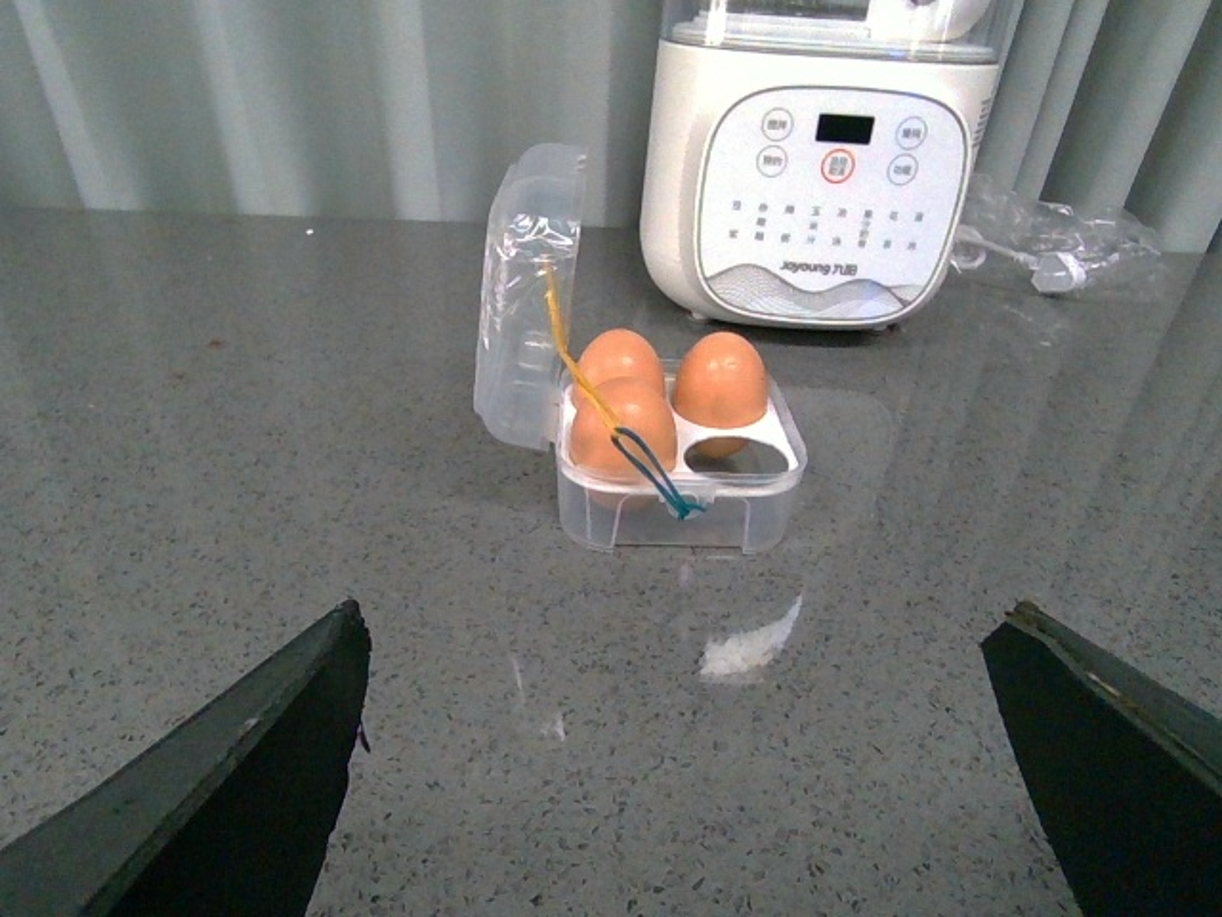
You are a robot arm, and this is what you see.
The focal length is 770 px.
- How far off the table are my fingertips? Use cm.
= 12.2
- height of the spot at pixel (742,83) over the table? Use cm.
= 15.3
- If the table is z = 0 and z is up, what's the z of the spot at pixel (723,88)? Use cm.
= 14.9
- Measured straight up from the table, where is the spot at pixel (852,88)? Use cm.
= 15.4
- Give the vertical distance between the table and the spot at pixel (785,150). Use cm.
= 12.1
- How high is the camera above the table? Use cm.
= 19.4
